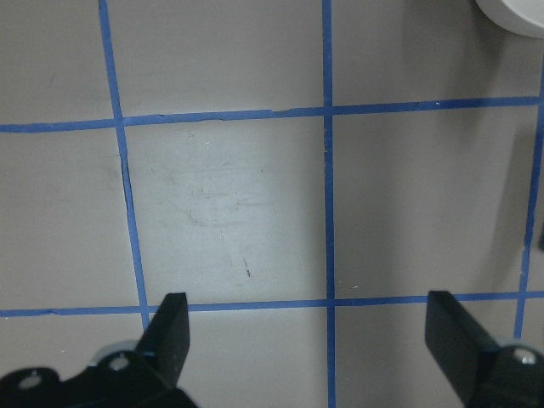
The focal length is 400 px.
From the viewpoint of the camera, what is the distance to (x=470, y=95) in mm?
443

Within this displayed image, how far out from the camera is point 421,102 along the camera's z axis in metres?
0.445

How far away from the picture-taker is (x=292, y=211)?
477 mm

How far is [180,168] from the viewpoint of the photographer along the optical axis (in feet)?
1.531

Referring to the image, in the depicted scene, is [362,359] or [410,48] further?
[362,359]

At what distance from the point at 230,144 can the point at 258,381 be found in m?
0.316

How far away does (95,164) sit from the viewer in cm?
46.7

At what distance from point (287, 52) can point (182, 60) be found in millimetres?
117

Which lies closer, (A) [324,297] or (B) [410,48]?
(B) [410,48]

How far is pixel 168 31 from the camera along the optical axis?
0.432 meters

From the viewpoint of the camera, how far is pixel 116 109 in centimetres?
45.2

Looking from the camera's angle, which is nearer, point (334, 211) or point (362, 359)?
point (334, 211)

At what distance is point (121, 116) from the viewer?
0.454 m

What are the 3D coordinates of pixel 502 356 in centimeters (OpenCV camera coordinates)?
(5.7, 3.9, 10.1)

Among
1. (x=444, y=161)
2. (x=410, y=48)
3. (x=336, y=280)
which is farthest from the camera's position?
(x=336, y=280)

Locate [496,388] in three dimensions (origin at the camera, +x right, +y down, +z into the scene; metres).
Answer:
(0.052, 0.044, 0.095)

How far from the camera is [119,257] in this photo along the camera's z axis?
0.494 meters

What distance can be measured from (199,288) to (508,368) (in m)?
0.438

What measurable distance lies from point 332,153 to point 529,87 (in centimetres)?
22.8

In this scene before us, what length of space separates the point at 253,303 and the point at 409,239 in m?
0.209

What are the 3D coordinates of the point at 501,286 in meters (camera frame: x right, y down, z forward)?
(0.278, 0.104, 0.495)

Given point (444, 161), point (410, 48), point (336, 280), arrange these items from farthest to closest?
point (336, 280), point (444, 161), point (410, 48)

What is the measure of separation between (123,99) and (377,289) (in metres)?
0.378
